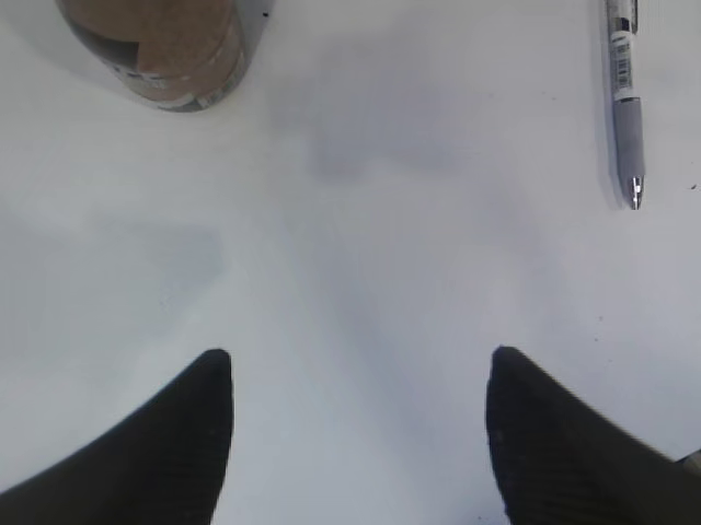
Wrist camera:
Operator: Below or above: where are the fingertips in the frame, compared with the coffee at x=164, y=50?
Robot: below
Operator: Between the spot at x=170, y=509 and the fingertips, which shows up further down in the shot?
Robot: the spot at x=170, y=509
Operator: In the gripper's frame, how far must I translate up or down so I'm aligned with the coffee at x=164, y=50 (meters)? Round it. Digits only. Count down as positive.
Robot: -0.07
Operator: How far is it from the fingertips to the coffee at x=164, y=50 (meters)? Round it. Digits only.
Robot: 0.13
